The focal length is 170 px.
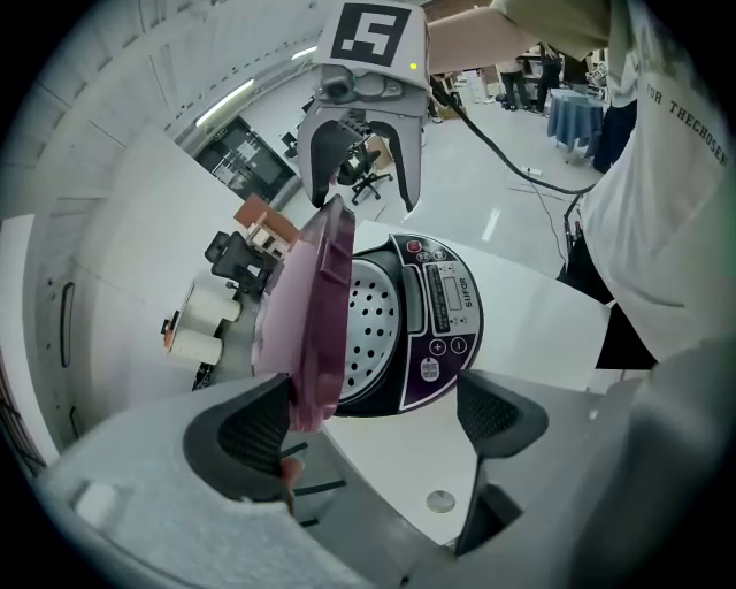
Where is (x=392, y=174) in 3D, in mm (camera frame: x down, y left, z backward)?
(-1636, -314, -2180)

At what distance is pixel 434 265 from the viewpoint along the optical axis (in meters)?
0.194

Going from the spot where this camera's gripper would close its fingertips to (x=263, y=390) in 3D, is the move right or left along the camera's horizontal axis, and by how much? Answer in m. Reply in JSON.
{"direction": "left", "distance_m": 0.052}

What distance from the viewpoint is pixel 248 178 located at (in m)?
3.308

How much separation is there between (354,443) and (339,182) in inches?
95.22

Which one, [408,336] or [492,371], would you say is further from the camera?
[492,371]

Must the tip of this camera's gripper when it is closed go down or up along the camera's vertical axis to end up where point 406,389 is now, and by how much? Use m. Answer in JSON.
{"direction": "down", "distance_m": 0.039}

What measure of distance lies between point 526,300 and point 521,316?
0.121ft

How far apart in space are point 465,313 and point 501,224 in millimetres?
1463

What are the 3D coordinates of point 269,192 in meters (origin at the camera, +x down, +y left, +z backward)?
(-2.528, 2.628, -3.794)

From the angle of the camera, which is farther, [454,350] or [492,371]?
[492,371]

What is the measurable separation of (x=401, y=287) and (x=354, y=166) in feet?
7.041

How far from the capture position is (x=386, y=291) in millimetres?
285

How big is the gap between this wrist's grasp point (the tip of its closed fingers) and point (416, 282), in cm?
10.8

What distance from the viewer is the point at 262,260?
1948 millimetres

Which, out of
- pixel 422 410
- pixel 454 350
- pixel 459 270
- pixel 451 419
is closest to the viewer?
pixel 454 350

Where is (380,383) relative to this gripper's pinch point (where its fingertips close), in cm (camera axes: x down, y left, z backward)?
(5.4, -0.3, -7.2)

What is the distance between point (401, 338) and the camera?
17.1cm

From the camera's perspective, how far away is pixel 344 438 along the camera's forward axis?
1.121 ft

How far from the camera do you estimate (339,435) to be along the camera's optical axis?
13.81 inches

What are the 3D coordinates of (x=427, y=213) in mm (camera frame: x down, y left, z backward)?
(-743, -552, -1564)

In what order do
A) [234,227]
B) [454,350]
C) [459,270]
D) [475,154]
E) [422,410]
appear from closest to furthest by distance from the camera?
[454,350] < [459,270] < [422,410] < [475,154] < [234,227]

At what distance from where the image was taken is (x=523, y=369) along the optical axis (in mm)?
242

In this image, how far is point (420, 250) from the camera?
212mm

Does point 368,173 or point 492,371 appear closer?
point 492,371

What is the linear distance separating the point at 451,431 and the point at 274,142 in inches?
219.69

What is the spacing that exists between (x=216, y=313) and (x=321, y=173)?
8.913 feet
